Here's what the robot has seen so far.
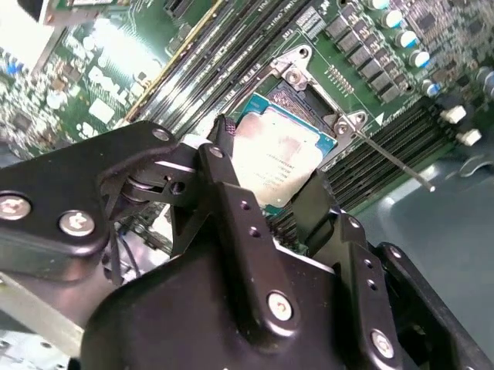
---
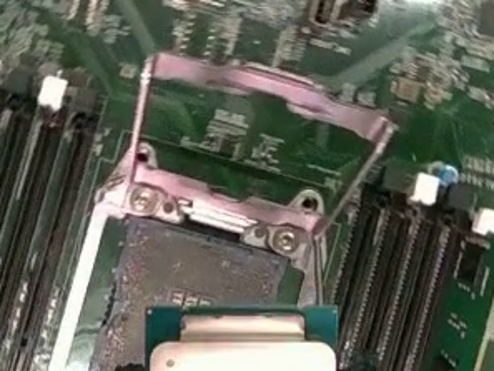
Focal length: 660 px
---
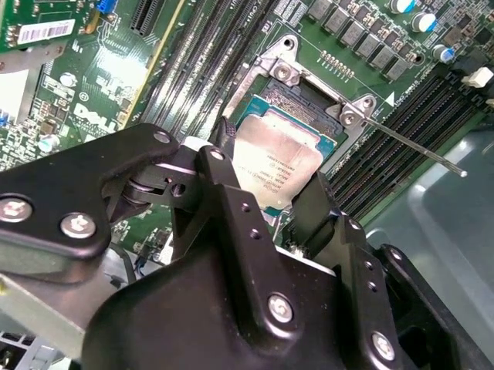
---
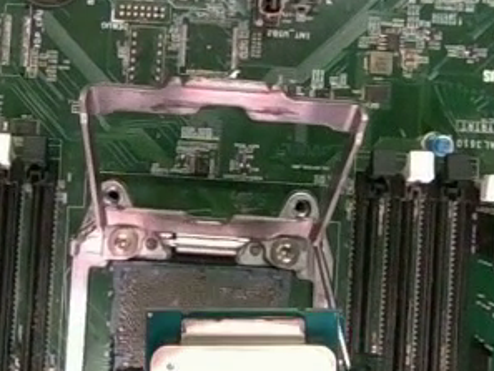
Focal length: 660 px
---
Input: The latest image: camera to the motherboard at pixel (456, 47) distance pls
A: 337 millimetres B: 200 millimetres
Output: B
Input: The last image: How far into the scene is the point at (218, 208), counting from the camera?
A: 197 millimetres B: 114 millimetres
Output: A
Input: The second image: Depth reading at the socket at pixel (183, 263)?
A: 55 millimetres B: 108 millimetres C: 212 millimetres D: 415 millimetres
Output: C
